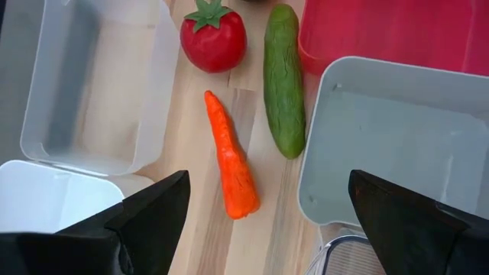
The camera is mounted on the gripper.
- Tell me whether the red tomato sits left of the fingers. Reply YES or NO.
- YES
- For alignment with the green cucumber, what lateral step should the arm take?
- 2.5 cm to the right
- What is the fingertip distance to the white bin seen at (399, 122)?
- roughly 22.1 cm
- What is the current distance between the fingertips and the carrot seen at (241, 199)?
- roughly 14.4 cm
